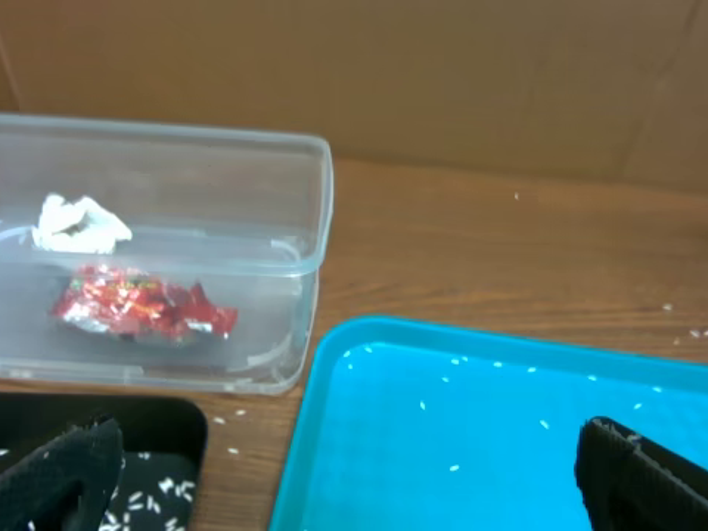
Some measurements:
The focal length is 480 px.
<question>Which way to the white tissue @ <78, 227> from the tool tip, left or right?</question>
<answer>left</answer>
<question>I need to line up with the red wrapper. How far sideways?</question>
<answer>133 mm left</answer>
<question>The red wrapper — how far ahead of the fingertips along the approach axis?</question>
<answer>169 mm</answer>
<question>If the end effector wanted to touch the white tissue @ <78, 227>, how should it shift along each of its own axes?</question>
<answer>225 mm left, 72 mm down, 296 mm forward</answer>
